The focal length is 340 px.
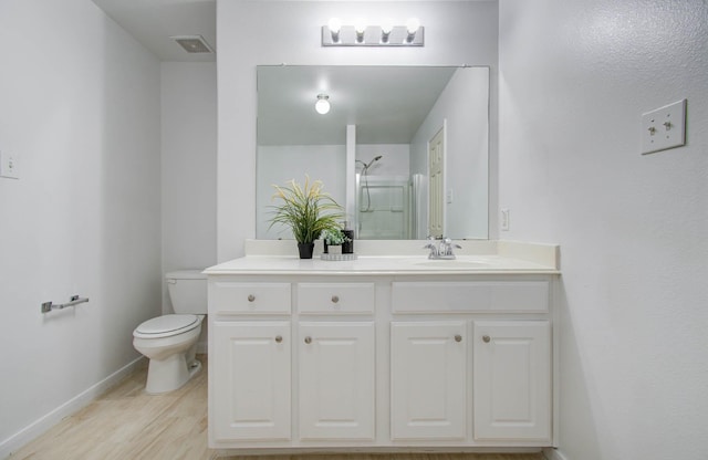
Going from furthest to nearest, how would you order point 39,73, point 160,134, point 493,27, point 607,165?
point 160,134
point 493,27
point 39,73
point 607,165

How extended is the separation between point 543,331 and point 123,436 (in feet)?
6.50

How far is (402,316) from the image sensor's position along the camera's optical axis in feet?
4.59

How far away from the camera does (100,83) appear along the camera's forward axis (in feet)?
6.70

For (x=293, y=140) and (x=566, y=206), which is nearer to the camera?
(x=566, y=206)

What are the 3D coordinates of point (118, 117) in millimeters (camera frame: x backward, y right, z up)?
(-2199, -1526, 729)

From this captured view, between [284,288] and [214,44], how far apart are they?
6.45 feet

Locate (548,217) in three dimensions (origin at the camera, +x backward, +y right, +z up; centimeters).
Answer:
(-146, 84, 5)

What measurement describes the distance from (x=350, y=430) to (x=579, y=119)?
1.49m

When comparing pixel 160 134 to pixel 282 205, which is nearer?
pixel 282 205

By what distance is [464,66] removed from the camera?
197cm

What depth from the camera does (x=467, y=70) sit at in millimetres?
1971

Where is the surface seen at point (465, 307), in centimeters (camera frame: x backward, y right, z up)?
(-139, 46, -32)

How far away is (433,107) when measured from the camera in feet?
6.53

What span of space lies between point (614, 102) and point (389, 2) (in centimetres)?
141

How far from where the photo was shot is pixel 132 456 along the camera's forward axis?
148 centimetres

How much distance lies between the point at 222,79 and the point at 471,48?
145cm

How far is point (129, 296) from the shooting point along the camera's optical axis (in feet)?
7.58

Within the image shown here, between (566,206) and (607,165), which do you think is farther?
(566,206)

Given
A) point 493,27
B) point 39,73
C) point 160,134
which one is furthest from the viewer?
point 160,134

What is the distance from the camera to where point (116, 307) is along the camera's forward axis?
2193 mm

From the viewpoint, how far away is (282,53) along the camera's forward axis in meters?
1.96

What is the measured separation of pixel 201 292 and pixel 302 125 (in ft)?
4.36
